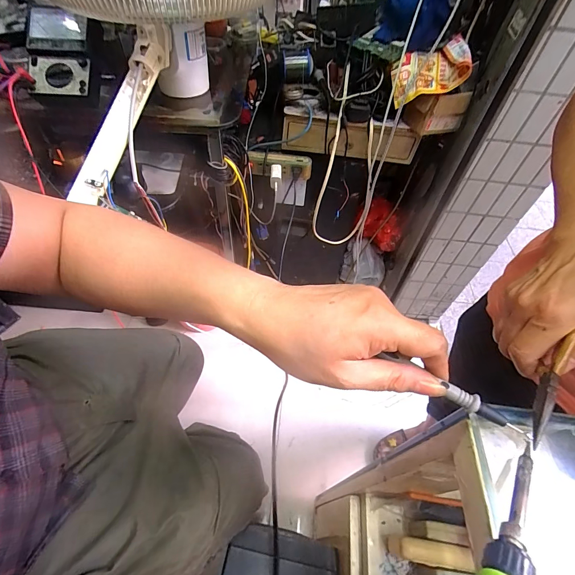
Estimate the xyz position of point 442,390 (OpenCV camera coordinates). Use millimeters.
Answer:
(106, 71, 223)

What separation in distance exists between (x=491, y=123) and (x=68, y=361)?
0.964 m

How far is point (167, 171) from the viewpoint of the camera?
0.747 metres

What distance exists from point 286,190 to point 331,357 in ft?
2.596

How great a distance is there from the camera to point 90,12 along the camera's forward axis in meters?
0.464

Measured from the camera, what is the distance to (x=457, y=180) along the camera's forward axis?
2.748 feet

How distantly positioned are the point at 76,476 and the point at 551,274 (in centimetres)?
56.2

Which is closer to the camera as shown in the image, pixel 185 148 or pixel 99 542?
pixel 99 542

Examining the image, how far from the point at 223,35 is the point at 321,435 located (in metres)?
1.182

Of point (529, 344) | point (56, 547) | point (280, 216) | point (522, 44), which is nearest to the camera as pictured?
point (529, 344)

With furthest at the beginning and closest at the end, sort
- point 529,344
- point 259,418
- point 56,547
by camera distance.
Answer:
point 259,418
point 56,547
point 529,344

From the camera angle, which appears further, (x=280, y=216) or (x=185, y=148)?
(x=280, y=216)

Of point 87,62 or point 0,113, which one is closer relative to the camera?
point 87,62

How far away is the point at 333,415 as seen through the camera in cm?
111.0

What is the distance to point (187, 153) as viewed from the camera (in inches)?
29.35

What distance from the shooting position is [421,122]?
2.460 ft

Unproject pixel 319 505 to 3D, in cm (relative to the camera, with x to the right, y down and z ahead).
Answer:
(8.3, 57.4, 84.9)

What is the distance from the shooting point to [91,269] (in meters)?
0.287

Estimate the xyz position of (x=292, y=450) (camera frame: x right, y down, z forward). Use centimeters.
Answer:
(1.5, 52.2, 103.5)

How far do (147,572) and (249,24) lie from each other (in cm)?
109.2

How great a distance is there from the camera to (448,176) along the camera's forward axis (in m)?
0.845

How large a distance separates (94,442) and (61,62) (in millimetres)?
665

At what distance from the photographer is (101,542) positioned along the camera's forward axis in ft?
1.218
